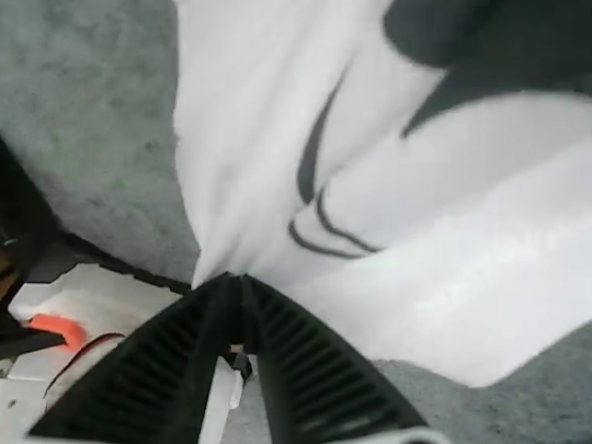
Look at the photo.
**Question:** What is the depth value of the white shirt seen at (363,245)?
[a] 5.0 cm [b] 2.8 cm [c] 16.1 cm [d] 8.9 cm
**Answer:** [c] 16.1 cm

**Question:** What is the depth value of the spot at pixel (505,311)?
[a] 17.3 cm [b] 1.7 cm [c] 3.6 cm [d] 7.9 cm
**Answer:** [a] 17.3 cm

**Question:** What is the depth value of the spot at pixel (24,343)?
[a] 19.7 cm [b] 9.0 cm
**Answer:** [a] 19.7 cm

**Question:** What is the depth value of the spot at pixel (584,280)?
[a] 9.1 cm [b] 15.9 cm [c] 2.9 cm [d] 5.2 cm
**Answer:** [b] 15.9 cm

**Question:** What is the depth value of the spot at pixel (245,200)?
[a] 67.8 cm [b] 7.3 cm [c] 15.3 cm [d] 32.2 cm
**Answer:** [c] 15.3 cm

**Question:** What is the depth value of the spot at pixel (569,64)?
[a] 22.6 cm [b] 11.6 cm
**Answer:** [b] 11.6 cm

